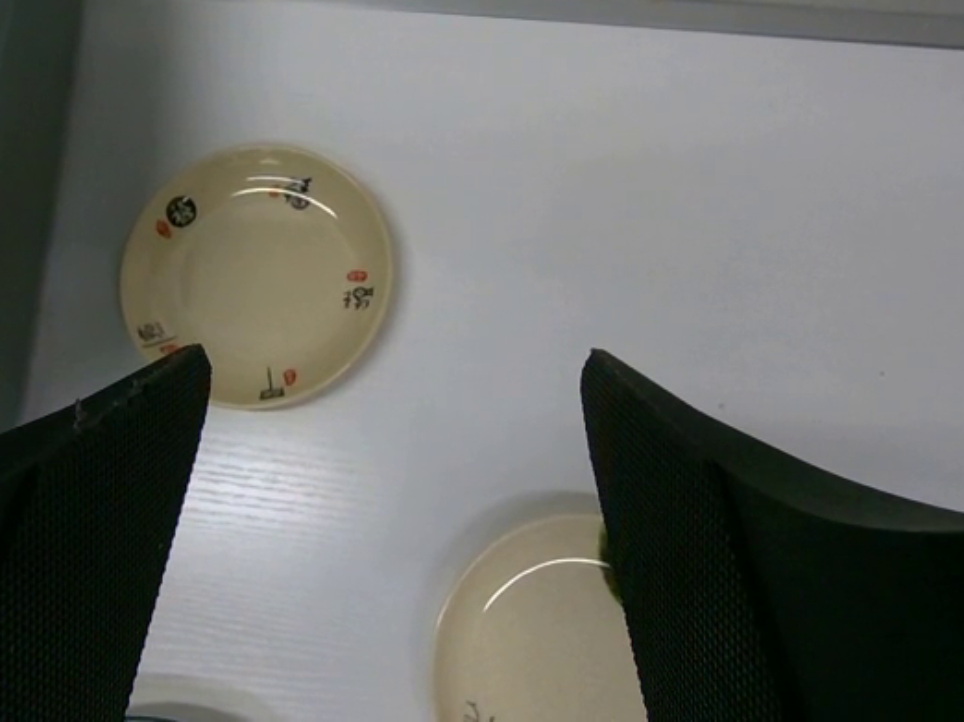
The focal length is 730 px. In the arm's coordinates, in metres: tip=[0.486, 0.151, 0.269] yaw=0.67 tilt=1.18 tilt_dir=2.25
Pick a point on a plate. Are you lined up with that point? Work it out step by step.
Plate: pixel (259, 259)
Going straight down, the gripper lands at: (425, 451)
Gap right in the image ≈ -0.095 m
Gap up in the image ≈ 0.106 m
Image right, in the arm's axes = (cos(yaw), sin(yaw)) = (cos(0.67), sin(0.67)) = (0.784, 0.621)
Image up, in the arm's axes = (-sin(yaw), cos(yaw)) = (-0.621, 0.784)
Move = gap right × image right + gap up × image up = -0.095 × (0.784, 0.621) + 0.106 × (-0.621, 0.784) = (-0.140, 0.024) m
Goal = tip + move = (0.486, 0.151) + (-0.140, 0.024) = (0.346, 0.175) m
Distance to move = √((-0.140)² + 0.024²) = 0.142 m
Lined up (within 0.02 m)? 0.142 ≥ 0.02, so no
